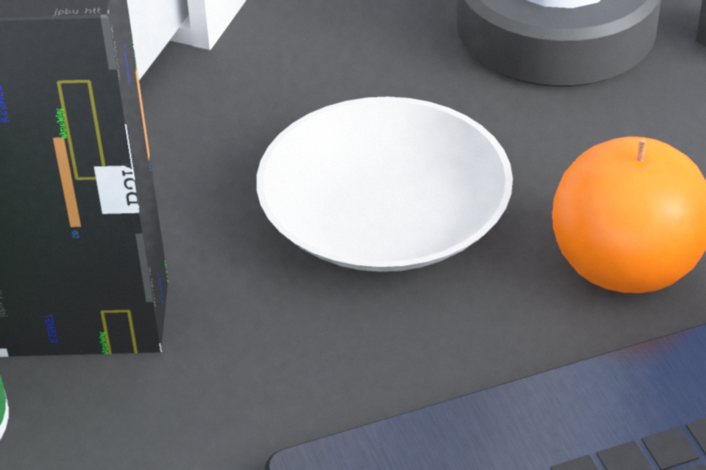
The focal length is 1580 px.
In the comparison between pixel (401,358) and pixel (621,119), the closer to the camera is pixel (401,358).
Relative to the camera, the bowl at (384,183) sits at a depth of 0.724 m.
Seen from the camera, pixel (543,392) lies at a depth of 0.620 m.
The distance of the bowl at (384,183) from pixel (18,343) is about 0.182 m.
Going straight from pixel (362,460) to pixel (284,282) covers 0.113 m.
The camera depth at pixel (18,343) is 0.650 m.
